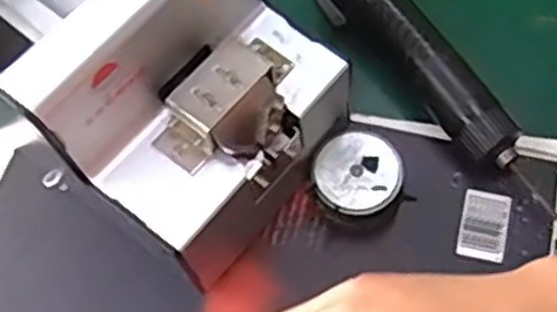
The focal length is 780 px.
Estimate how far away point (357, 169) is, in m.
0.417
